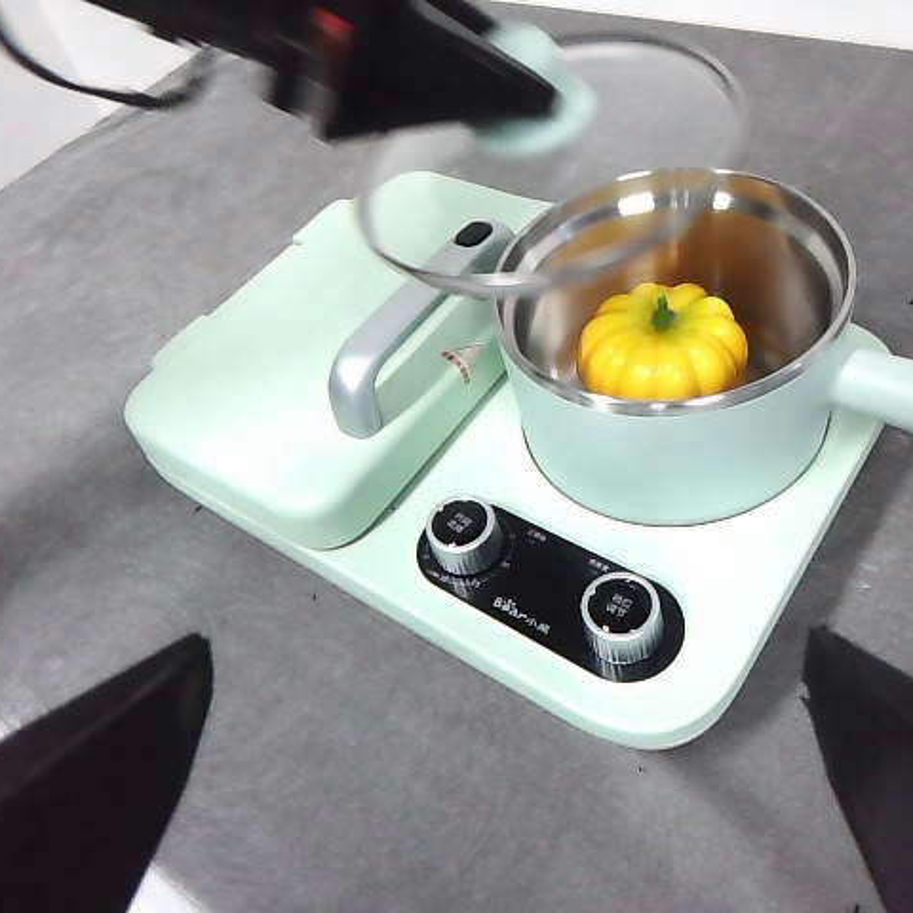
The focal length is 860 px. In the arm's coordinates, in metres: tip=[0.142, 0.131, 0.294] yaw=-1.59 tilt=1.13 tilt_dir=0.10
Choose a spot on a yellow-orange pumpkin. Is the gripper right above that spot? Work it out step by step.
Yellow-orange pumpkin: at (662, 339)
Spot straight below the gripper: below the image
Offset right in the image ≈ 0.037 m
Offset up in the image ≈ 0.251 m
Image right, in the arm's axes = (cos(yaw), sin(yaw)) = (cos(-1.59), sin(-1.59)) = (-0.019, -1.000)
Image up, in the arm's axes = (-sin(yaw), cos(yaw)) = (1.000, -0.019)
Move = offset right · image right + offset up · image up = 0.037 · (-0.019, -1.000) + 0.251 · (1.000, -0.019) = (0.250, -0.042) m
Goal = tip + move = (0.142, 0.131) + (0.250, -0.042) = (0.392, 0.089) m
Length of the move = √(0.250² + (-0.042)²) = 0.254 m
Lined up (within 0.02 m)? 0.254 ≥ 0.02, so no
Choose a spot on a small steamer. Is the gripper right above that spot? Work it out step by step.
Small steamer: at (700, 457)
Spot straight below the gripper: below the image
Offset right in the image ≈ 0.044 m
Offset up in the image ≈ 0.179 m
Image right, in the arm's axes = (cos(yaw), sin(yaw)) = (cos(-1.59), sin(-1.59)) = (-0.019, -1.000)
Image up, in the arm's axes = (-sin(yaw), cos(yaw)) = (1.000, -0.019)
Move = offset right · image right + offset up · image up = 0.044 · (-0.019, -1.000) + 0.179 · (1.000, -0.019) = (0.178, -0.047) m
Goal = tip + move = (0.142, 0.131) + (0.178, -0.047) = (0.320, 0.084) m
Length of the move = √(0.178² + (-0.047)²) = 0.184 m
Lined up (within 0.02 m)? 0.184 ≥ 0.02, so no
